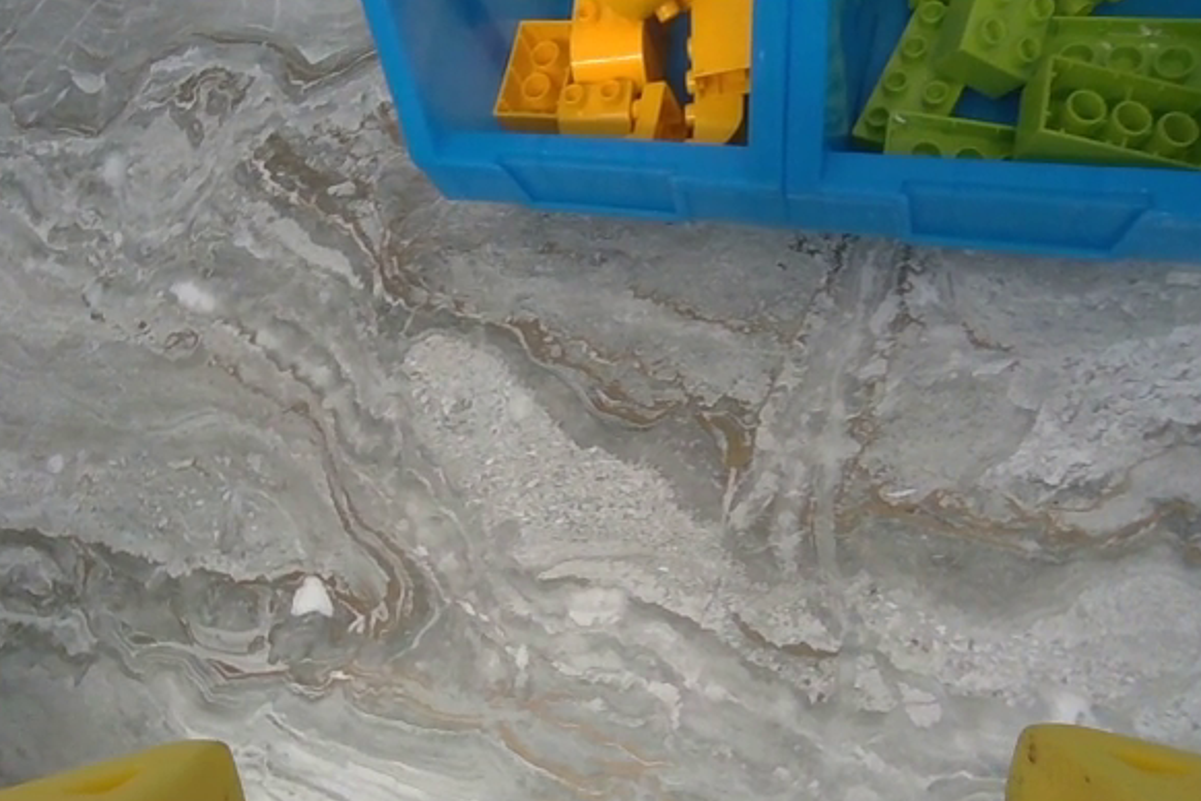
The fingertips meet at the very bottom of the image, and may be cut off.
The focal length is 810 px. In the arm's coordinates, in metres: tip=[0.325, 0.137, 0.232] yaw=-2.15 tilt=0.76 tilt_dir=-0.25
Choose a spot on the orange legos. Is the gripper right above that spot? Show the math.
Orange legos: at (634, 50)
Where the gripper would land: (797, 712)
Offset right in the picture ≈ -0.040 m
Offset up in the picture ≈ 0.259 m
Picture right, in the arm's axes = (cos(yaw), sin(yaw)) = (cos(-2.15), sin(-2.15)) = (-0.547, -0.837)
Picture up, in the arm's axes = (-sin(yaw), cos(yaw)) = (0.837, -0.547)
Move = offset right × picture right + offset up × picture up = -0.040 × (-0.547, -0.837) + 0.259 × (0.837, -0.547) = (0.239, -0.108) m
Target = tip + move = (0.325, 0.137) + (0.239, -0.108) = (0.564, 0.029) m
Length of the move = √(0.239² + (-0.108)²) = 0.262 m
Lined up (within 0.02 m)? 0.262 ≥ 0.02, so no
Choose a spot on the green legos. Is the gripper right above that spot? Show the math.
Green legos: at (1026, 73)
Where the gripper would land: (797, 712)
Offset right in the picture ≈ 0.105 m
Offset up in the picture ≈ 0.227 m
Picture right, in the arm's axes = (cos(yaw), sin(yaw)) = (cos(-2.15), sin(-2.15)) = (-0.547, -0.837)
Picture up, in the arm's axes = (-sin(yaw), cos(yaw)) = (0.837, -0.547)
Move = offset right × picture right + offset up × picture up = 0.105 × (-0.547, -0.837) + 0.227 × (0.837, -0.547) = (0.133, -0.212) m
Target = tip + move = (0.325, 0.137) + (0.133, -0.212) = (0.458, -0.075) m
Length of the move = √(0.133² + (-0.212)²) = 0.250 m
Lined up (within 0.02 m)? 0.250 ≥ 0.02, so no
